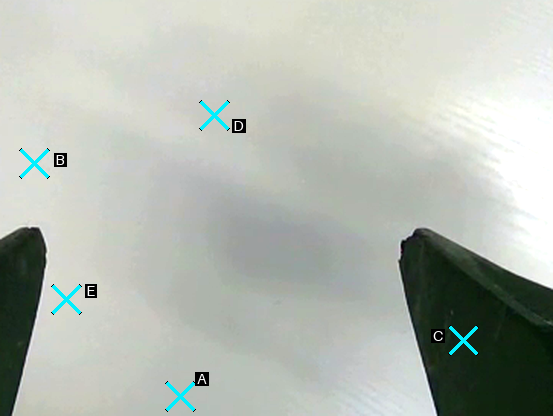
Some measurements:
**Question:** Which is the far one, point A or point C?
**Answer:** point A

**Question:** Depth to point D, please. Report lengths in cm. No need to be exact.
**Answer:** about 32 cm

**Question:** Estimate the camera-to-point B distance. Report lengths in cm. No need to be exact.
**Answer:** about 35 cm

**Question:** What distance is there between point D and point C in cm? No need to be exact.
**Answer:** about 23 cm

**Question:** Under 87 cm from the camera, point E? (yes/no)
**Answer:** yes

